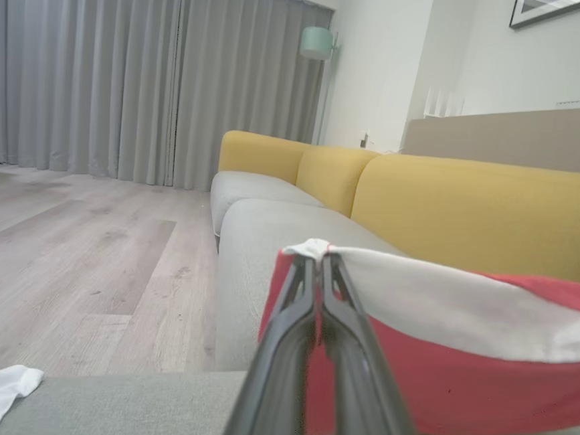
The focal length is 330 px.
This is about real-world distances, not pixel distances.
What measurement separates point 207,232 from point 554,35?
6.628 ft

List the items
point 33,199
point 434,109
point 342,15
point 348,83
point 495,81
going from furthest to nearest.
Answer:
point 342,15 → point 348,83 → point 33,199 → point 434,109 → point 495,81

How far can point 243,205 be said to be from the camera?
1.36m

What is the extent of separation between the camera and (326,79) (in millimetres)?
3455

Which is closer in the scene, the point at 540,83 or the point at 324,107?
the point at 540,83

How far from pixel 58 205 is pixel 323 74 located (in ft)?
8.96

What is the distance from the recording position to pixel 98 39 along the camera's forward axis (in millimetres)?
3108

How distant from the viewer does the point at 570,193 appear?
2.067ft

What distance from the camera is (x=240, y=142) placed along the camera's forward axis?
2.77 metres

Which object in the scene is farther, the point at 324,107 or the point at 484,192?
the point at 324,107

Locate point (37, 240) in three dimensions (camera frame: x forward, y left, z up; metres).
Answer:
(1.546, 1.145, -0.106)

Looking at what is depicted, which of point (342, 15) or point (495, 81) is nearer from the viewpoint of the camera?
point (495, 81)

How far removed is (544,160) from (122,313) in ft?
4.76

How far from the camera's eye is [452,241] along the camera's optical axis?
2.981ft

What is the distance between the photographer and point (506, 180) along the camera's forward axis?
2.606 feet

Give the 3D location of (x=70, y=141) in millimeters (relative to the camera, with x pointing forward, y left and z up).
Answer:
(3234, 2058, 713)

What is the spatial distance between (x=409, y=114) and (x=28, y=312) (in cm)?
188.4

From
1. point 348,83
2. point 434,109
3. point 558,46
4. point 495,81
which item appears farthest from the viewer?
point 348,83

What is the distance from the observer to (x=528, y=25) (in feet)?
4.66

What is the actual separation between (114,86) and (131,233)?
204.3cm

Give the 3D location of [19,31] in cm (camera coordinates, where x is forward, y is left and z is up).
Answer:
(296.8, 234.5, 161.7)

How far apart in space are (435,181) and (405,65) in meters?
1.17

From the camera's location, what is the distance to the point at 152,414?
27.0 cm
